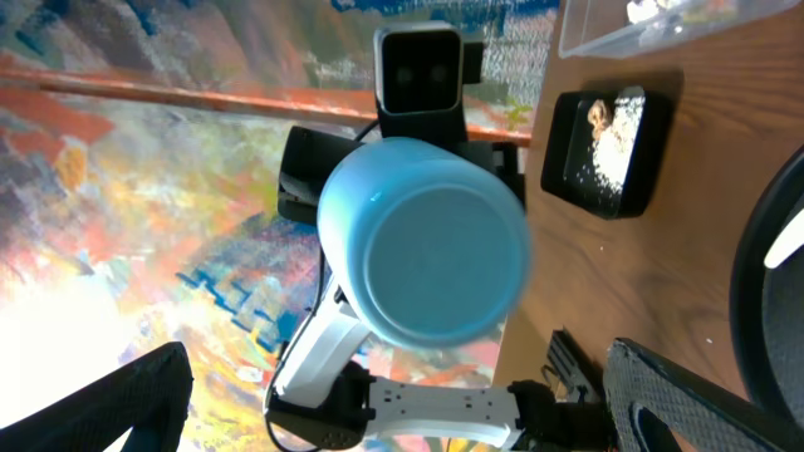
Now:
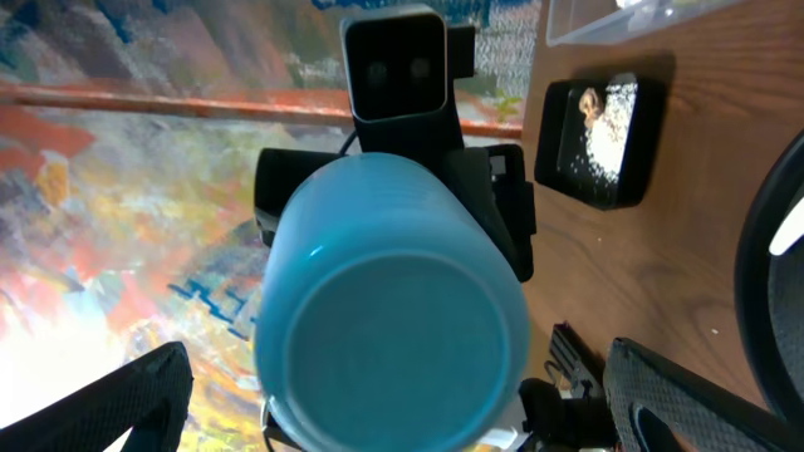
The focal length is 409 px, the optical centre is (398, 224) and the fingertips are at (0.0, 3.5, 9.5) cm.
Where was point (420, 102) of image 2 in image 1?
[435, 101]
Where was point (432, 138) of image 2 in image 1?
[443, 131]
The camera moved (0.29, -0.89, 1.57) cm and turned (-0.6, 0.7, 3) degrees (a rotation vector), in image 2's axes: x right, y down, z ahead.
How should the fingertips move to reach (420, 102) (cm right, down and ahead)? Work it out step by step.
Same point in image 1: (435, 101)
Lens distortion: small
Without the rotation = (435, 101) rotated by (0.6, -0.7, -3) degrees = (423, 95)
Shift in y = 95 - 102 = -7 px, too small to triangulate
Depth by eye ≈ 18.6 cm
Right of the camera = (x - centre x) · depth / focal length = (420 - 398) · 18.6 / 409 = 1.0 cm
Down from the camera = (y - centre y) · depth / focal length = (102 - 224) · 18.6 / 409 = -5.5 cm
From the fingertips = (right, down, depth) - fingertips = (1.0, -5.5, 18.6) - (0.0, 3.5, 9.5) = (1.0, -9.0, 9.1) cm
Would closing now pinch that exact spot? no
